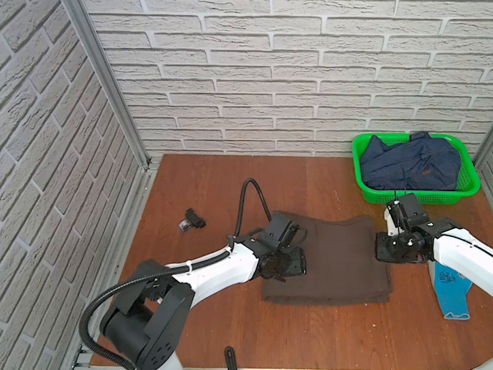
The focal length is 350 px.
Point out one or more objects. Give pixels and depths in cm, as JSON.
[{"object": "navy blue trousers", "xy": [424, 163], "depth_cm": 112.9}]
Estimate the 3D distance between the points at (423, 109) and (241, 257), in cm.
82.2
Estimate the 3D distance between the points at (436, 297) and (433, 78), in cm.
63.2
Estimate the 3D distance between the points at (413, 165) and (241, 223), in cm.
65.4
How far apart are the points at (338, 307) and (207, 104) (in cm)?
73.2
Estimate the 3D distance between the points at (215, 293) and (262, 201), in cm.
34.2
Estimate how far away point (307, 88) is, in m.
1.07
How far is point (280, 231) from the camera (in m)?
0.72
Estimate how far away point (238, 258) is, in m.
0.61
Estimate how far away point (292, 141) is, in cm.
122.2
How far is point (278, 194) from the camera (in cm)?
113.5
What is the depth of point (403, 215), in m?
0.73
